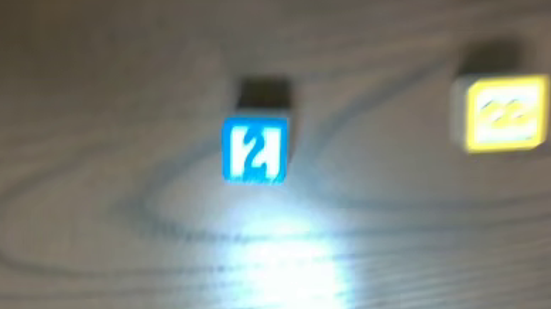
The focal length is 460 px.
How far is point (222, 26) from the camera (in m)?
0.229
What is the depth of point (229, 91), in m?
0.238
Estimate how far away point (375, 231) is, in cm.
24.8
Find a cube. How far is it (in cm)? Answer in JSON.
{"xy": [499, 122], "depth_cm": 19.3}
